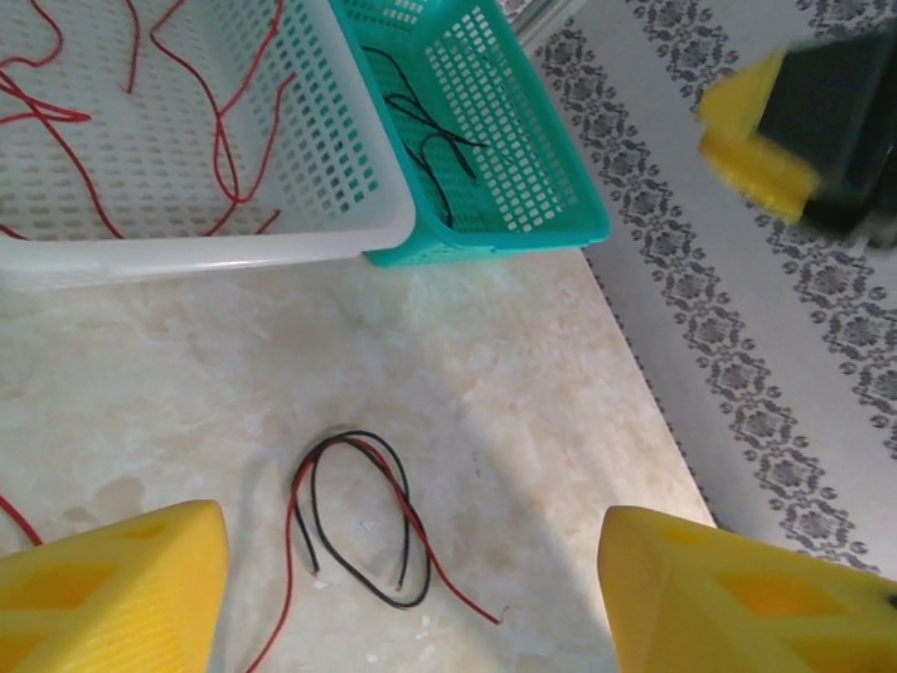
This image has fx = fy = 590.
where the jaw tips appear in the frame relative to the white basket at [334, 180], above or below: Below.
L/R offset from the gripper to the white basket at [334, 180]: Left 6 cm.
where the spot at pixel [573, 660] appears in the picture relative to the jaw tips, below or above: Below.
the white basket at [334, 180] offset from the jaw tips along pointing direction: 34 cm.
